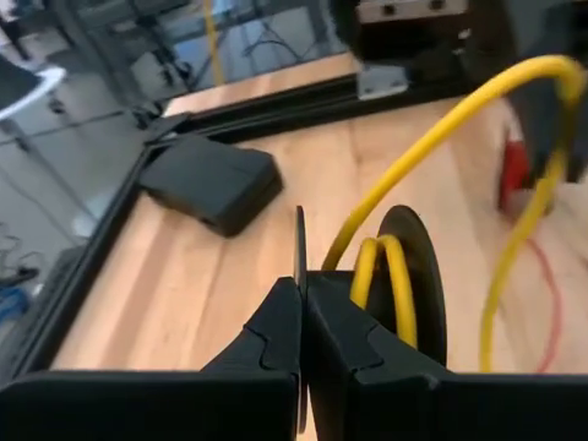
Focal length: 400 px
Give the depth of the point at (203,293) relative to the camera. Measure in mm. About 347 mm
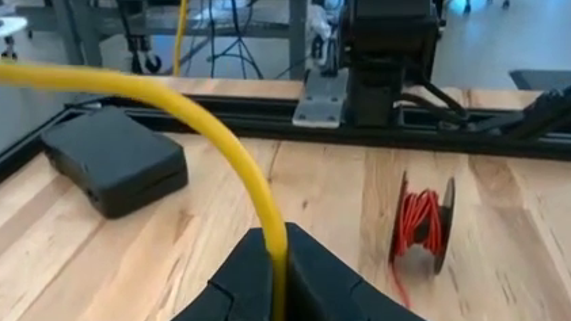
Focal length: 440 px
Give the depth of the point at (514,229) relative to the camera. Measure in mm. About 366 mm
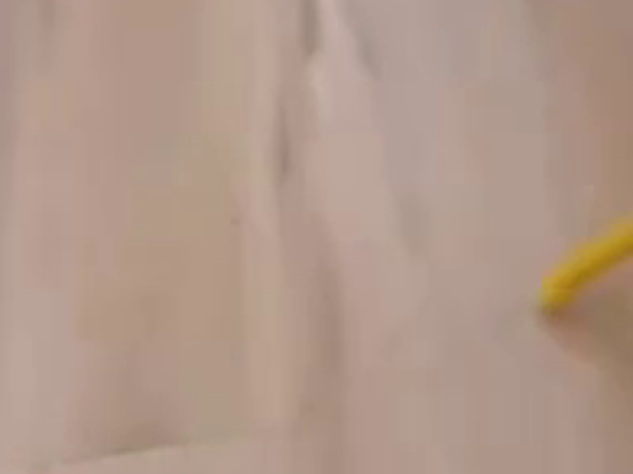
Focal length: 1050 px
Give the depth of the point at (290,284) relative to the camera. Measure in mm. About 167 mm
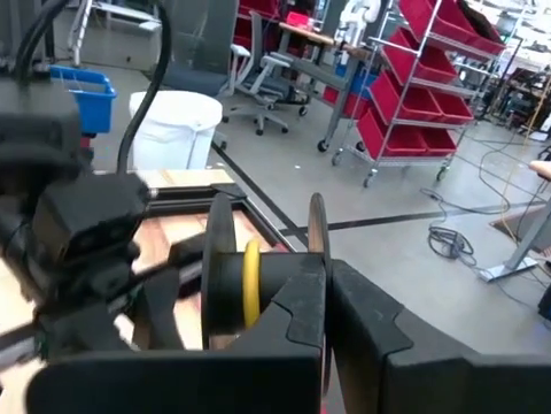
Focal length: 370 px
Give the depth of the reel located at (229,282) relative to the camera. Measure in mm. About 109 mm
